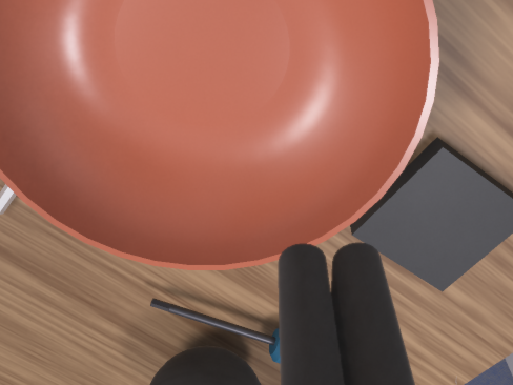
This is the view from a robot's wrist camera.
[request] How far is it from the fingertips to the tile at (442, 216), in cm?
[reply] 19.1 centimetres.
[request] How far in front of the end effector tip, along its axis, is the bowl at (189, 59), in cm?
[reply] 15.4 centimetres.
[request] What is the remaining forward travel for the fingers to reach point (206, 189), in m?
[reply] 0.146 metres.
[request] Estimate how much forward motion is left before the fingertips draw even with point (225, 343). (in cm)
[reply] 16.1 centimetres.
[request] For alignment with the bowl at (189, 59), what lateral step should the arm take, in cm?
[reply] 4.4 centimetres to the left.
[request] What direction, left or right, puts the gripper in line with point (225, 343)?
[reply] Left.
